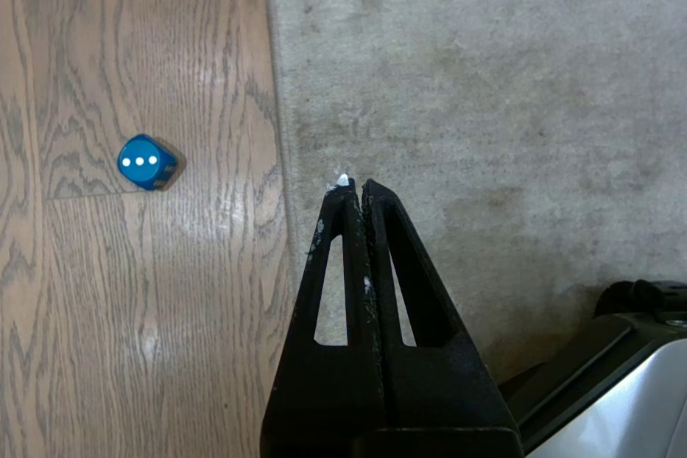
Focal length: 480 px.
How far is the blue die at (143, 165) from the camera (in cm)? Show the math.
Physical size ≈ 5.1 cm
Edge pixels: (132, 181), (160, 144)
Size in pixels = sqrt((160 - 132)^2 + (181 - 144)^2) = 46 px
Distance from the camera = focal length * physical size / size in pixels = 480 * 5.1 / 46 = 53.2 cm
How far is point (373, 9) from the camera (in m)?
0.562
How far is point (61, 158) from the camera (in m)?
0.574
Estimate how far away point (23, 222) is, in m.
0.576
